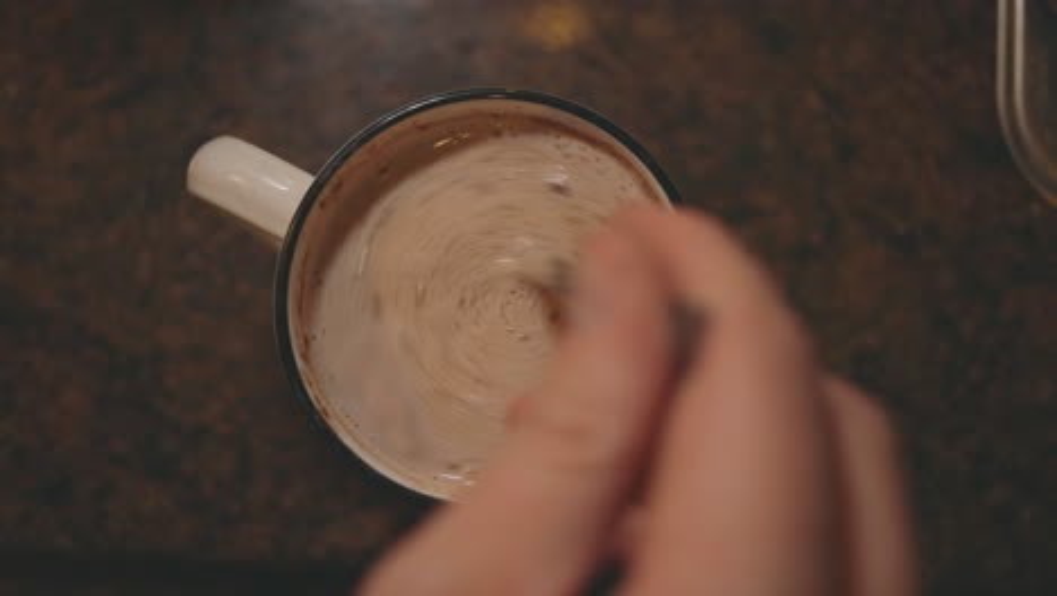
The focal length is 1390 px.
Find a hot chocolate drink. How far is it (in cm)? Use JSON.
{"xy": [448, 276], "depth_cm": 29.9}
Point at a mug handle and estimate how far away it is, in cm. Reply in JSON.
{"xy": [247, 183], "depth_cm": 28.4}
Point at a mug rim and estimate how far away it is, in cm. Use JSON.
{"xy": [342, 161], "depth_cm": 28.6}
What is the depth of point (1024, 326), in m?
0.338
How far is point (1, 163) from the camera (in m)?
0.345
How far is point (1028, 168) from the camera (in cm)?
34.4
